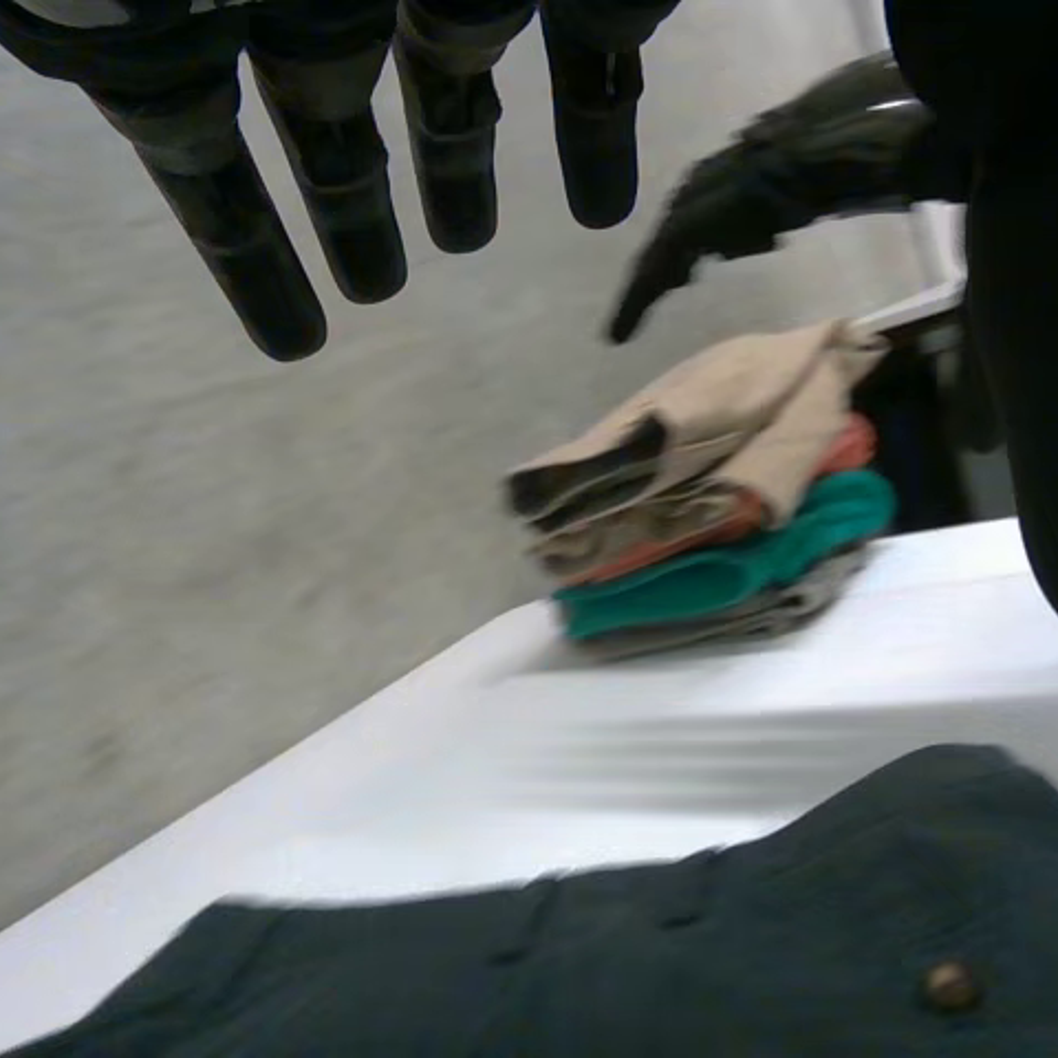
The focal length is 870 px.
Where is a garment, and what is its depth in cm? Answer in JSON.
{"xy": [695, 417], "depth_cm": 50.1}
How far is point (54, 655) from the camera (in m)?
0.60
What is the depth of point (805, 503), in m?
0.59
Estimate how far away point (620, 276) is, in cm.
125.0
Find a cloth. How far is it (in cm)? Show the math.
Position in the image: (847, 508)
Opposite edges: (567, 632), (891, 494)
Size in the image = sqrt((891 - 567)**2 + (632 - 494)**2) = 352 px
True size ~ 26.3 cm
Distance = focal length * true size / size in the image = 870 * 26.3 / 352 = 65.0 cm
